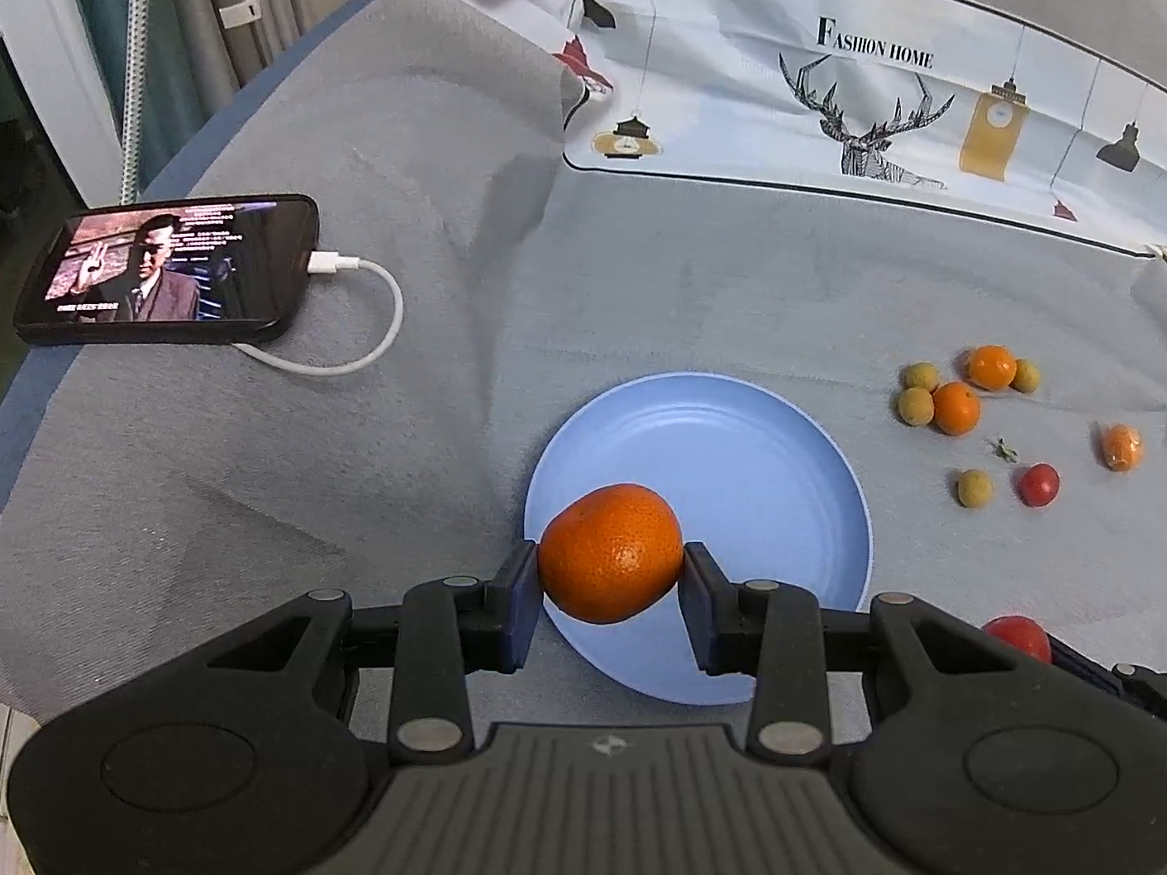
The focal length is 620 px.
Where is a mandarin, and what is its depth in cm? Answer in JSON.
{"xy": [610, 554], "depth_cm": 12.9}
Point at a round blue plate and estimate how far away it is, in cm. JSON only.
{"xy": [756, 483], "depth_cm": 36.2}
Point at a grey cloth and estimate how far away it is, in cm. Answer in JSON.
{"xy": [192, 487], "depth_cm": 19.7}
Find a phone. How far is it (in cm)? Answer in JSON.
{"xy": [197, 271], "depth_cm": 21.7}
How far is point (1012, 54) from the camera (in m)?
0.442
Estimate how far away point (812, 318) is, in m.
0.440
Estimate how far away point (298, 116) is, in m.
0.275
